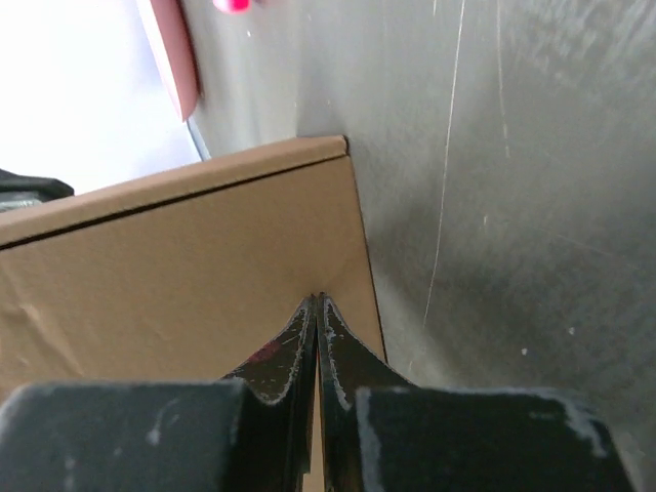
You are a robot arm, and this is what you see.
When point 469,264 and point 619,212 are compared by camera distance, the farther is point 469,264.
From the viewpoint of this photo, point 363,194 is 5.8 inches away.
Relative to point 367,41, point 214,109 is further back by 11.7 inches.
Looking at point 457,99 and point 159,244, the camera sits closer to point 457,99.
